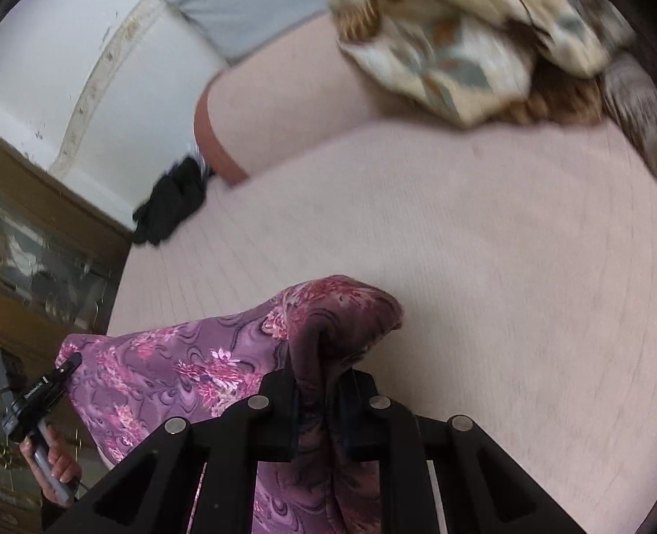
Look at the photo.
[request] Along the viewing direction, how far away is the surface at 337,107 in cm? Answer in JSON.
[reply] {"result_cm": 41.9}
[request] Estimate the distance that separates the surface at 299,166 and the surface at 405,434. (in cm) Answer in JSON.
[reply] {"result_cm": 47.5}
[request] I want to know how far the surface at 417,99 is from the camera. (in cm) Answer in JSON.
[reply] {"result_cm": 30.2}
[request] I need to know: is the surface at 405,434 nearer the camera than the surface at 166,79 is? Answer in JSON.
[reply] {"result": true}
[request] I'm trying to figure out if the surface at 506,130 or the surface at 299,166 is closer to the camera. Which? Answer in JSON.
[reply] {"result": "surface at 506,130"}
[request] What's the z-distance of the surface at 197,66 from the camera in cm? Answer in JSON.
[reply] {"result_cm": 53.8}
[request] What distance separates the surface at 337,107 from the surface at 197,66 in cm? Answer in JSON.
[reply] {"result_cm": 49.1}
